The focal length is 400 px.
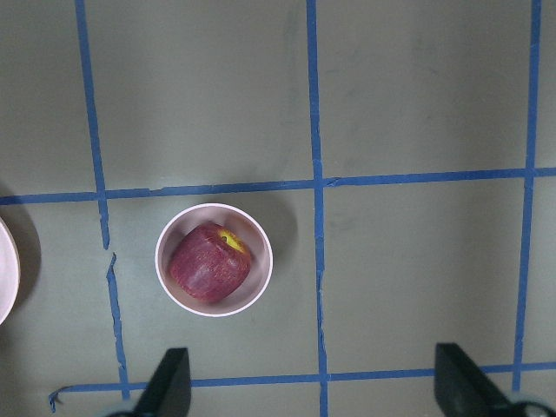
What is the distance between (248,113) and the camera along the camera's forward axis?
434 mm

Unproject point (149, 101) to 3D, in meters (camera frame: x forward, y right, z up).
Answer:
(0.432, -0.139, 0.117)

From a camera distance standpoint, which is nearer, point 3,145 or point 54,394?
point 3,145

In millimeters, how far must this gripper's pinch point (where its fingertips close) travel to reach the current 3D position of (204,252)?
265

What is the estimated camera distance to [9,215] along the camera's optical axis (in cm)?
45.2

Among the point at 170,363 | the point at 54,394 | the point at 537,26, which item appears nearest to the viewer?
the point at 170,363

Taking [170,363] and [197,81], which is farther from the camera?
[197,81]

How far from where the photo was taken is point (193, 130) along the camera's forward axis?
0.438 metres

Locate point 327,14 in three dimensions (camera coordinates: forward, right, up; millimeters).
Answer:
(416, 50, 202)

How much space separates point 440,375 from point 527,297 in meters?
0.405

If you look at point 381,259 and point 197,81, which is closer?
point 197,81

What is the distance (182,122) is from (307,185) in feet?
0.496

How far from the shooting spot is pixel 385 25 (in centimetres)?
41.8

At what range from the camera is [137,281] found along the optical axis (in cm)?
46.8

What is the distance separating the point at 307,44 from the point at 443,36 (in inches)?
5.57

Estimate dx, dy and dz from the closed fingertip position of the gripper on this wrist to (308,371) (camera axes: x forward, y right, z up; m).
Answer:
(0.325, 0.024, -0.137)

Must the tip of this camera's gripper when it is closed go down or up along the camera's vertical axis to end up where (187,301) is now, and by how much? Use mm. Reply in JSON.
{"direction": "down", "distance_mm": 38}

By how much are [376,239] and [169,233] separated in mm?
226

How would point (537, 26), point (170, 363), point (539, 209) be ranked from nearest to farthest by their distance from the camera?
point (170, 363)
point (537, 26)
point (539, 209)

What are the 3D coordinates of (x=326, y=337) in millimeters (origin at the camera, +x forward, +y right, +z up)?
(478, 56, -151)

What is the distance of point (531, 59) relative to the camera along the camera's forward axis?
1.388ft

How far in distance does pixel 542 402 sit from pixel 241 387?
370 millimetres

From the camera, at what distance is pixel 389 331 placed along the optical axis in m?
0.475

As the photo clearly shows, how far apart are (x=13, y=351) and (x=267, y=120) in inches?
16.06

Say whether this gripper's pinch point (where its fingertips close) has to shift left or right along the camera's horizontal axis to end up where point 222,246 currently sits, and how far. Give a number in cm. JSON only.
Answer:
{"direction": "left", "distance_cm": 7.0}

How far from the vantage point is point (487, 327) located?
0.474 metres

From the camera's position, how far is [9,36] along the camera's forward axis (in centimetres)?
42.1
